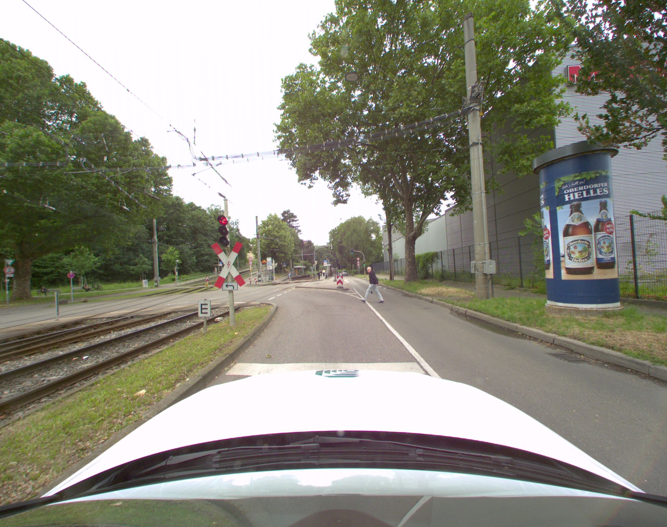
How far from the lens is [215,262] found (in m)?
70.7

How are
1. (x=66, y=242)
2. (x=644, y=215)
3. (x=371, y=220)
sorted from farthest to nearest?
(x=371, y=220) → (x=66, y=242) → (x=644, y=215)

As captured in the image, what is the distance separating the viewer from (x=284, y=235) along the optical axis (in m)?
59.6

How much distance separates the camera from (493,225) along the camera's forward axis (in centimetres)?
2019

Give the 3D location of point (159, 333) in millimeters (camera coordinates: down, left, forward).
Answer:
(2144, 5413, 8279)

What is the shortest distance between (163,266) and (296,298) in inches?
1908

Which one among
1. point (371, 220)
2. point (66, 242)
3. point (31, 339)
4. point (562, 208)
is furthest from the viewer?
point (371, 220)

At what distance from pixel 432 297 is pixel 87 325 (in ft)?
46.7

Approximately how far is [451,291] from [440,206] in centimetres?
731

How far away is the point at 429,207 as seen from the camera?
17.1 metres

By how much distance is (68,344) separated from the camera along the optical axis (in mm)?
7364

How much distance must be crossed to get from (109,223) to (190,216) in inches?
1565

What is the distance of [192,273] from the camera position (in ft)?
206

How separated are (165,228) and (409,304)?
71880 mm

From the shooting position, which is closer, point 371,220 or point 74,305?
point 74,305

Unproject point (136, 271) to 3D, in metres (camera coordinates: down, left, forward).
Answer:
(1.42, 34.41, 46.72)

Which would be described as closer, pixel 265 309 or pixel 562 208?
pixel 562 208

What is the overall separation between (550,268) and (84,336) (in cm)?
1347

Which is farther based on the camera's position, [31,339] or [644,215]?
[31,339]

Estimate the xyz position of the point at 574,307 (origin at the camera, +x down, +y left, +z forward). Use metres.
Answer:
(1.07, -5.87, 6.49)

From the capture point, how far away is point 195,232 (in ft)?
214

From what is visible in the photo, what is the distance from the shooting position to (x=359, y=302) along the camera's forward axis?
12884mm

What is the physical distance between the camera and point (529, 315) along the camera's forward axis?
6824 mm
